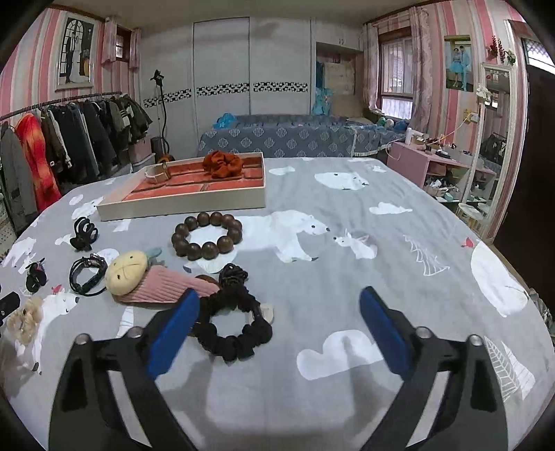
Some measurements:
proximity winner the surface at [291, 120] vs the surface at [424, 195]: The surface at [424, 195].
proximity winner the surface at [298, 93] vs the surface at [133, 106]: The surface at [133, 106].
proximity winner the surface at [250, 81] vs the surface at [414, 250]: The surface at [414, 250].
